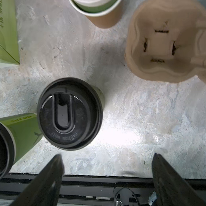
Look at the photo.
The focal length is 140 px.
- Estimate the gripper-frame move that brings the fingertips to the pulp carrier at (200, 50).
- right 4.9 inches, up 1.8 inches, forward 4.5 inches
